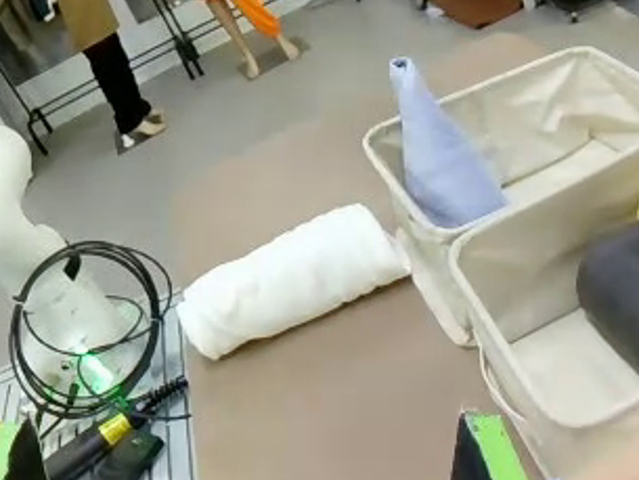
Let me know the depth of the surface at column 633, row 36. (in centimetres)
270.3
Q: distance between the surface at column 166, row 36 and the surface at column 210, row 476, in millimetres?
3871
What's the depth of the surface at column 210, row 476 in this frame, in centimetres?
68.7
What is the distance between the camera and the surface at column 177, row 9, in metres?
4.123
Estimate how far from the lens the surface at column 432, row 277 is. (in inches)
28.3
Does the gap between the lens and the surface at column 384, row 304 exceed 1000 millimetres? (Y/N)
N
